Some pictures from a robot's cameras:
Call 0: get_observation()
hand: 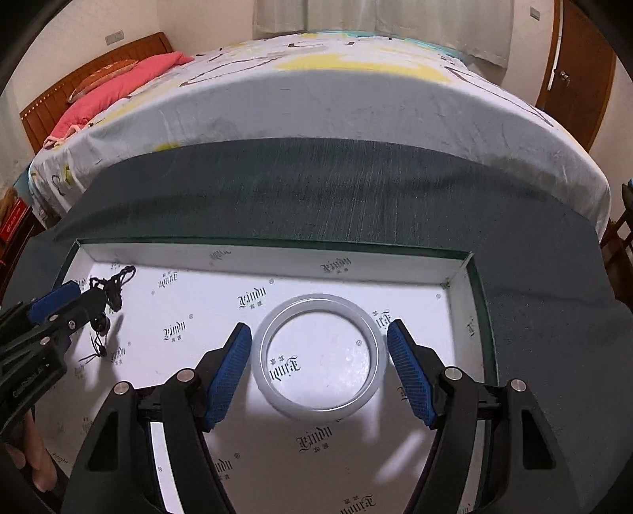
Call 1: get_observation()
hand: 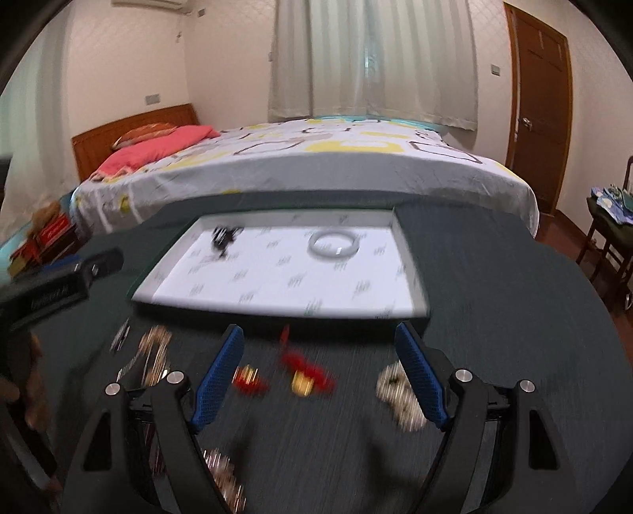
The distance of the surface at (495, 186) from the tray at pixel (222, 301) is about 61.5 cm.
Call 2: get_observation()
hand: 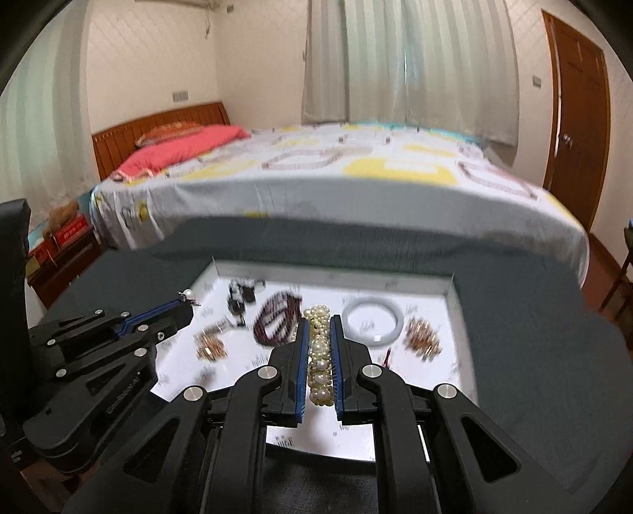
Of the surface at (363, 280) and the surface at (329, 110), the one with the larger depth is the surface at (329, 110).
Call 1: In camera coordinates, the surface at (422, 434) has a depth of 13.2 cm.
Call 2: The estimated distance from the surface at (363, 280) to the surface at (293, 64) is 199.8 cm.
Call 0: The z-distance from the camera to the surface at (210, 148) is 28.3 cm.
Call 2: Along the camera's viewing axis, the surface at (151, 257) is 41.0 cm out.
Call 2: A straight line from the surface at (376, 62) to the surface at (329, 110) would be 53.1 cm long.
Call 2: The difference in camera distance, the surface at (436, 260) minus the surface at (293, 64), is -107.6 cm.
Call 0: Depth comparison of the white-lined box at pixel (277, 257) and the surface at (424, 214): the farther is the surface at (424, 214).
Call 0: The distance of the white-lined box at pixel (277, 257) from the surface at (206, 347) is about 6.9 cm.
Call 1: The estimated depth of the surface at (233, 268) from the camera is 30.1 cm.
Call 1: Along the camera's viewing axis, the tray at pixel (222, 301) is 25.4 cm out.
